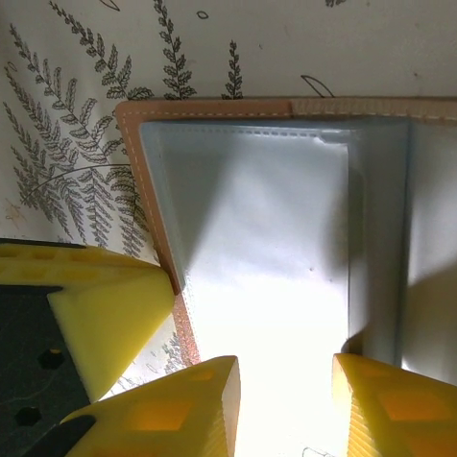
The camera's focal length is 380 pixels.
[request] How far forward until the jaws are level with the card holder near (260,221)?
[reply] For the fingertips to be even with the card holder near (260,221), the arm must advance 0.010 m.
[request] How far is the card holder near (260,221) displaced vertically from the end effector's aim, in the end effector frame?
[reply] Looking through the wrist camera, the vertical separation between the gripper's forward line and the card holder near (260,221) is 0.037 m up.
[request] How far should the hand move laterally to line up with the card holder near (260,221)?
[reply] For the fingers to line up with the card holder near (260,221), the hand should shift 0.006 m left.
